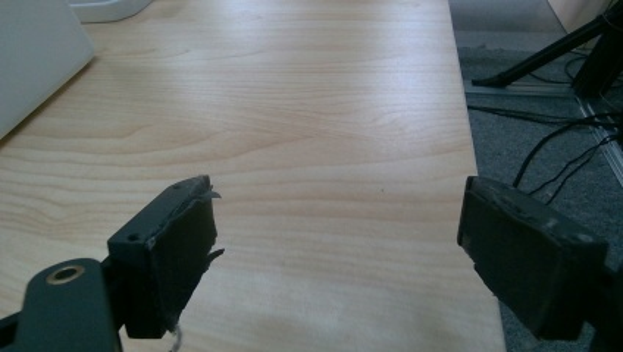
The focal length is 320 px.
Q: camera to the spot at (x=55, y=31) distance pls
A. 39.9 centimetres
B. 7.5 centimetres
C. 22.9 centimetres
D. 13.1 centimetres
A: C
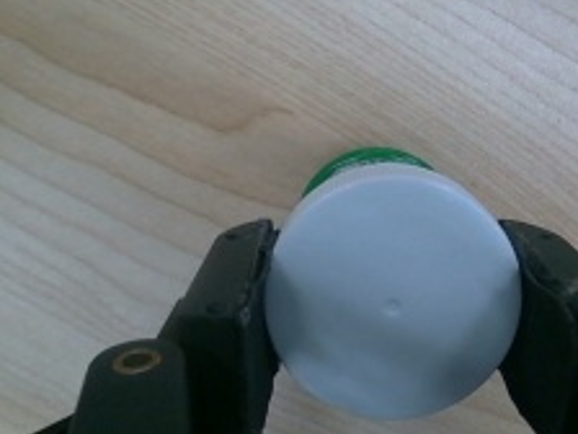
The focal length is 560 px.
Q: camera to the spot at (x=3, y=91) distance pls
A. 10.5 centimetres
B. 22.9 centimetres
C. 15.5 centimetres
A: C
